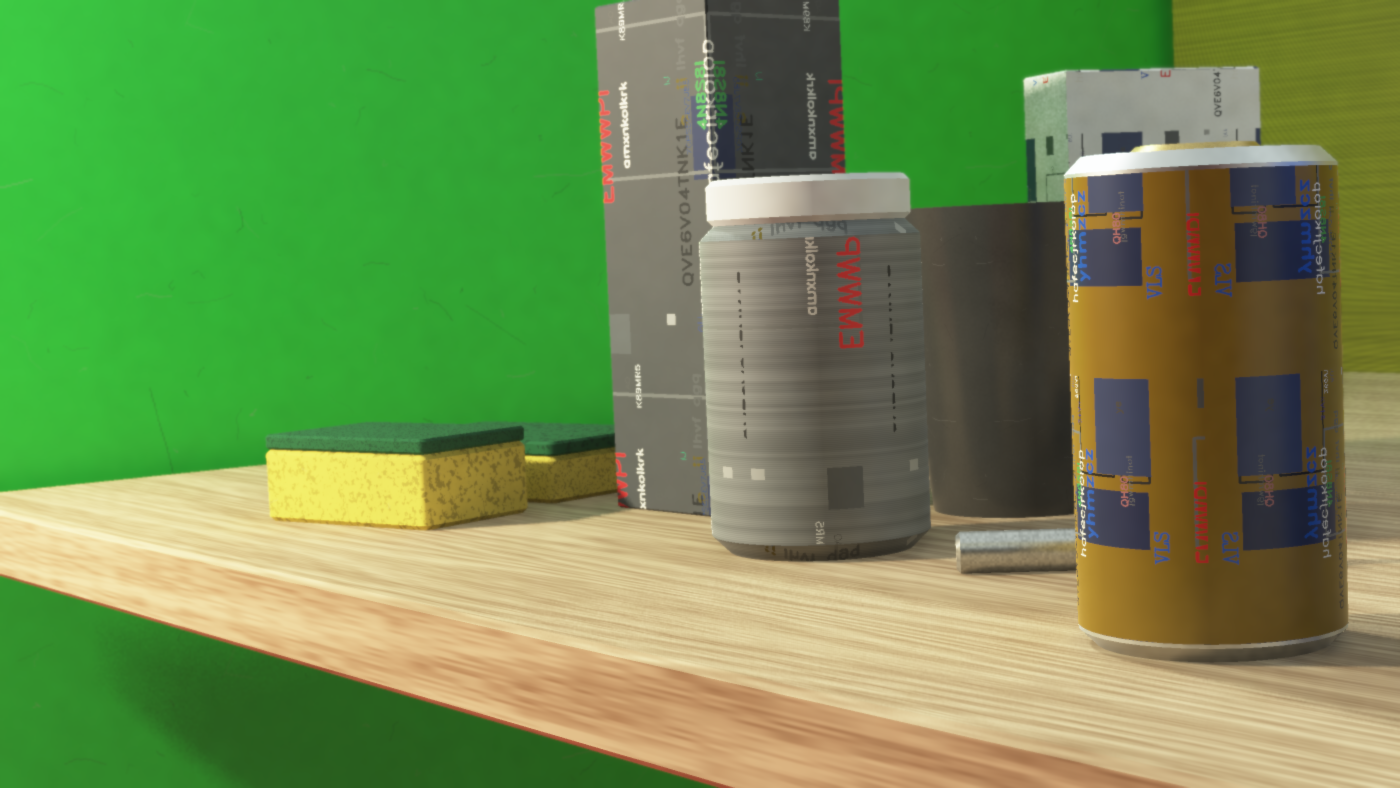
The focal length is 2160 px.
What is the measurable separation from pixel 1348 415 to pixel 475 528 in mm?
526

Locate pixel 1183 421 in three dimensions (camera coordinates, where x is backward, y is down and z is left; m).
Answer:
(-0.508, 0.006, -0.114)

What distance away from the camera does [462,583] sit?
0.690m

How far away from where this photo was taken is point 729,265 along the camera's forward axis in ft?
2.306

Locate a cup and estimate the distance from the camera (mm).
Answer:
(997, 359), 777 mm

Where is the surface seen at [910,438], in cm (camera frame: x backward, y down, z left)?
(-70.9, 1.5, -6.9)

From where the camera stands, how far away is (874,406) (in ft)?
2.290

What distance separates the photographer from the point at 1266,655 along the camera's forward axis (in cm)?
51.3

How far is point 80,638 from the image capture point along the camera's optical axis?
108.8 centimetres

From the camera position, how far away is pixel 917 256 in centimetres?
71.4

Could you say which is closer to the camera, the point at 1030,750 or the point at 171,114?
the point at 1030,750

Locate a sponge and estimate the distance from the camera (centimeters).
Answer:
[397, 474], 82.9 centimeters

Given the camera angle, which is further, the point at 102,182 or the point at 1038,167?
the point at 102,182

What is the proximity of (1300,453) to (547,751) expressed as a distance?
31.66 inches

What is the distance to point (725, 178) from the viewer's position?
32.11 inches

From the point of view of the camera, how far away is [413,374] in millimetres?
1196

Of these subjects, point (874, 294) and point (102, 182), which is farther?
point (102, 182)

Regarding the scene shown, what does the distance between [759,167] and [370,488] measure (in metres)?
0.195

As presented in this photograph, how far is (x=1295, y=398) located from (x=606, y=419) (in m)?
0.789
